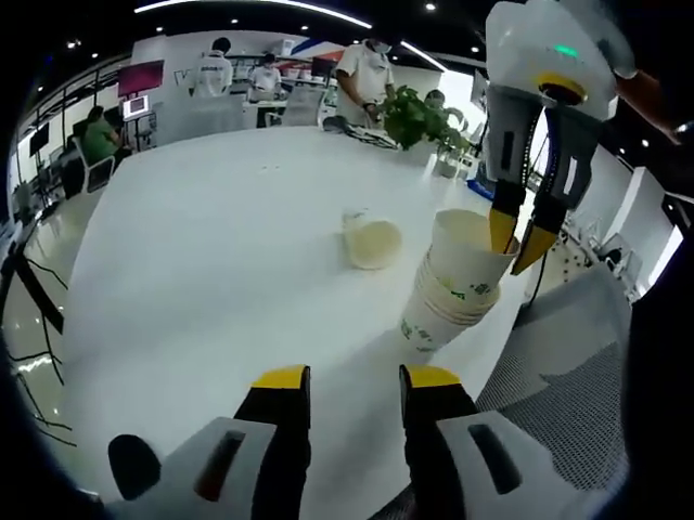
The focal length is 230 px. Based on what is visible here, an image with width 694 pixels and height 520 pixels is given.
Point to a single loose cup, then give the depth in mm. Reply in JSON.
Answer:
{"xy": [371, 238], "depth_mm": 287}

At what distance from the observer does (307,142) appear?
79.5cm

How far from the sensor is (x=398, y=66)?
453.9 cm

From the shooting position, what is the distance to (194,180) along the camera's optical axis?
42.8 centimetres

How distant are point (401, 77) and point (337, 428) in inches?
272.06

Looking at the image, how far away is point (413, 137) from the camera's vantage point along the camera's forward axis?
758 millimetres

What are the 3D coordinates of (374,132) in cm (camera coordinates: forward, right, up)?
(123.2, 13.2, 76.3)

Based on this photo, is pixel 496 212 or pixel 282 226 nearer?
pixel 496 212

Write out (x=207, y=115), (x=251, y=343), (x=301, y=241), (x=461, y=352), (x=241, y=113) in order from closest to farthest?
(x=251, y=343)
(x=461, y=352)
(x=301, y=241)
(x=207, y=115)
(x=241, y=113)

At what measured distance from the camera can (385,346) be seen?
228 millimetres

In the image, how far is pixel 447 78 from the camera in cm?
414.0

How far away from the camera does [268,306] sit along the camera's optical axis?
0.775 feet

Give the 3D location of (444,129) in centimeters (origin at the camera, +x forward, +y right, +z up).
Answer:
(70.5, 33.8, 48.2)

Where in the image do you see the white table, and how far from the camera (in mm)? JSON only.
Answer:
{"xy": [194, 250], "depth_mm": 270}

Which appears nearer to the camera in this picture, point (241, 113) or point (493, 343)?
point (493, 343)

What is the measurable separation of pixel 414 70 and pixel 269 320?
6.815 m

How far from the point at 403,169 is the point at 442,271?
2.164 ft

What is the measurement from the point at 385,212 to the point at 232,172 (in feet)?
1.244

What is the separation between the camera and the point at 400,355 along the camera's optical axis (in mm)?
221
